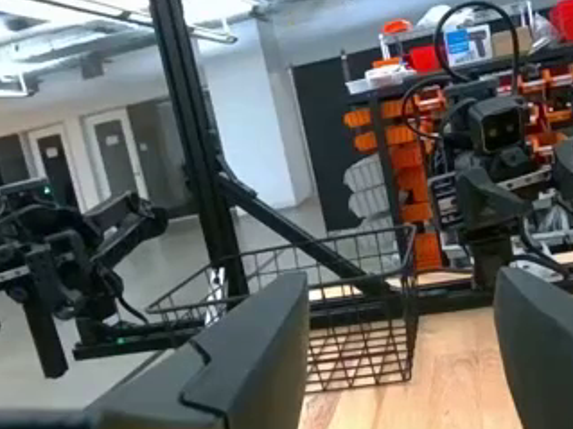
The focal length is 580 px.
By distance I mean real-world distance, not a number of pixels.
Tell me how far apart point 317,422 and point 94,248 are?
0.50 meters

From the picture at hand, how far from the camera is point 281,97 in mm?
5294

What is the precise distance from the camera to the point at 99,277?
914mm

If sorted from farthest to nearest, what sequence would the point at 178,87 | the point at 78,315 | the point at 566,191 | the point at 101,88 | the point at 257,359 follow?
the point at 101,88, the point at 78,315, the point at 178,87, the point at 566,191, the point at 257,359

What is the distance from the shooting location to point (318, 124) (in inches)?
178.30

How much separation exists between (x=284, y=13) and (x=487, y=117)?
4.92 metres

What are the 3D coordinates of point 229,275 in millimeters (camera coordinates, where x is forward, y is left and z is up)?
(862, 81, -88)

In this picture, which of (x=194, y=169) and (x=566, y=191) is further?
(x=194, y=169)

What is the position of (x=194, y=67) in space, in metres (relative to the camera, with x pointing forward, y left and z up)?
(0.824, 0.127, 0.208)

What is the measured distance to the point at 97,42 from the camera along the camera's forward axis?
5.31 meters

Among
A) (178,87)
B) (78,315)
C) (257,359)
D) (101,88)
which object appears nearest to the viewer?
(257,359)

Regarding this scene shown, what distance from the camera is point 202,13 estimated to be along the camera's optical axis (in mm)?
5231

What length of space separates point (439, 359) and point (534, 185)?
8.59 inches

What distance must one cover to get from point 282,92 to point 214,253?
4585mm

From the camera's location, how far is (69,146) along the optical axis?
5.41m

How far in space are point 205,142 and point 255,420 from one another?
0.77m

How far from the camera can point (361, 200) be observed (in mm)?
3664

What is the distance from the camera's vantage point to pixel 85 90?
5.37 m

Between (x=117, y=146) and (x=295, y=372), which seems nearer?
(x=295, y=372)

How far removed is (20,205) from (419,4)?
475.7cm

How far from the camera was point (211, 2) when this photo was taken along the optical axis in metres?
5.17

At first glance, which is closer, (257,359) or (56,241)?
(257,359)

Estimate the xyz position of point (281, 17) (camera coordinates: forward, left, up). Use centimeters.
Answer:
(520.4, 4.0, 178.7)
